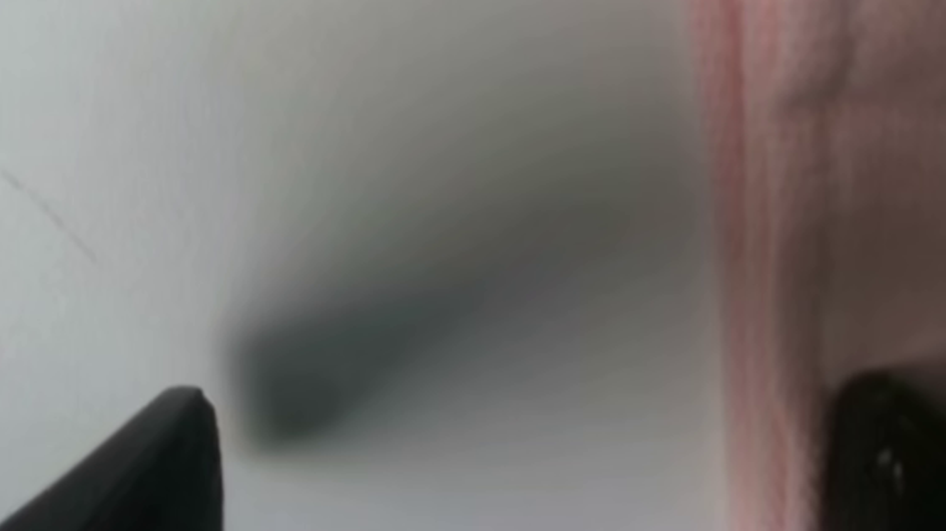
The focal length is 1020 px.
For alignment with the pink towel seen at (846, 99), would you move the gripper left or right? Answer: Right.
